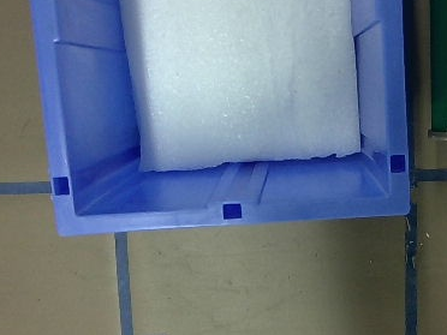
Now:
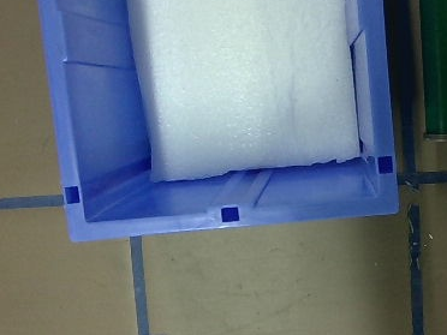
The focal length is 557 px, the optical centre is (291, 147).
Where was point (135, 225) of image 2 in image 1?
[129, 219]
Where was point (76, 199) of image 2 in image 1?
[65, 191]
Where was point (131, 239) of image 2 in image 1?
[119, 232]
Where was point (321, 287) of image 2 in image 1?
[313, 284]
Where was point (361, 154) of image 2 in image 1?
[361, 149]
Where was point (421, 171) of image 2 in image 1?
[420, 168]
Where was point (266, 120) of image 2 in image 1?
[263, 111]
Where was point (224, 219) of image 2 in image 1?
[225, 216]
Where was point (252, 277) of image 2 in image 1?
[242, 273]
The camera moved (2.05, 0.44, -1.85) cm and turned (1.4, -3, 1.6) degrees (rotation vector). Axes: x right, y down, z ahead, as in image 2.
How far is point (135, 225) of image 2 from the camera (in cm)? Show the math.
Same point in image 1: (129, 219)
Lens distortion: small
Without the rotation = (129, 219) rotated by (-1.4, 3, -1.6) degrees = (162, 236)
Parallax in x = 162 - 135 = 27 px
Pixels from centre = 162 - 291 = -129 px
Depth = (focal length * move right - pixels from centre * move ahead) / parallax = (557 * 2.05 - (-129) * (-1.85)) / 27 = (1141.85 - 238.65) / 27 = 903.2 / 27 = 33.5 cm
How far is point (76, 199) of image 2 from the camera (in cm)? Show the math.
Same point in image 1: (65, 191)
Lens distortion: small
Without the rotation = (65, 191) rotated by (-1.4, 3, -1.6) degrees = (99, 210)
Parallax in x = 99 - 76 = 23 px
Pixels from centre = 99 - 291 = -192 px
Depth = (focal length * move right - pixels from centre * move ahead) / parallax = (557 * 2.05 - (-192) * (-1.85)) / 23 = (1141.85 - 355.2) / 23 = 786.65 / 23 = 34.2 cm
